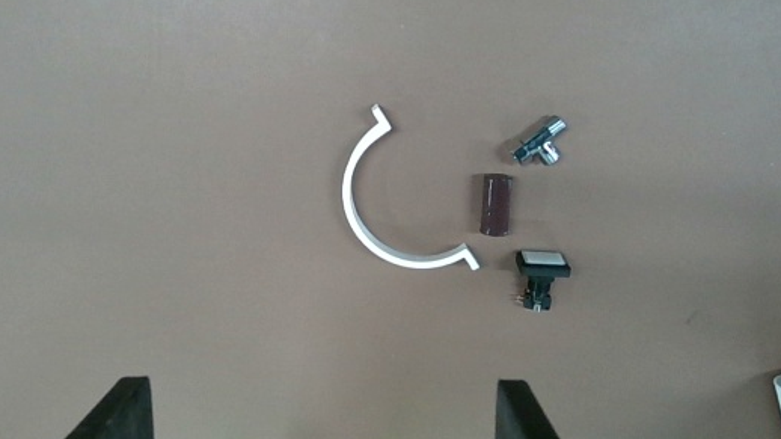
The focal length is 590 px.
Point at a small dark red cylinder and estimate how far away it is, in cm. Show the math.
Position in the image: (498, 184)
Edge pixels: (494, 236), (498, 174)
Size in the image = √((498 - 494)² + (236 - 174)²) = 62 px
Physical size ≈ 6.4 cm
Depth = focal length · physical size / size in the image = 590 · 6.4 / 62 = 60.9 cm
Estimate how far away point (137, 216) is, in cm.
65.0
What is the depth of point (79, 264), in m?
0.67
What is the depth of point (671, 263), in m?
0.62
